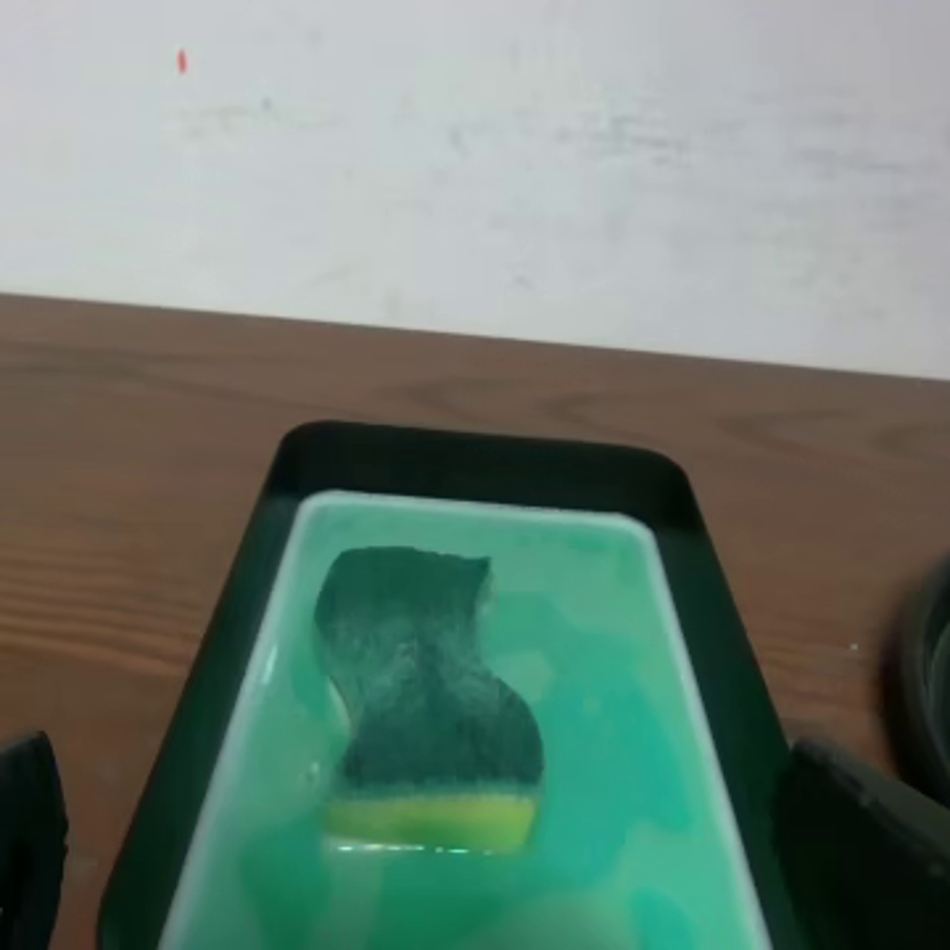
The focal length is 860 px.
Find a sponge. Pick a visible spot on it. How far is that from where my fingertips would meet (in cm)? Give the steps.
Where the fingertips would meet: pixel (412, 779), depth ≈ 9.5 cm
Sponge: pixel (442, 769), depth ≈ 25.5 cm
Ahead = object depth − fingertip depth = 25.5 − 9.5 = 16.0 cm
Right of the fingertips ≈ 0.7 cm
Down from the fingertips ≈ 5.3 cm
Distance = √(ahead² + right² + down²) = √(16.0² + 0.7² + 5.3²) = 16.9 cm
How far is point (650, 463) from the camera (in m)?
0.398
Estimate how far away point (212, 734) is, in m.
0.292
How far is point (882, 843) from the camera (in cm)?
7.4
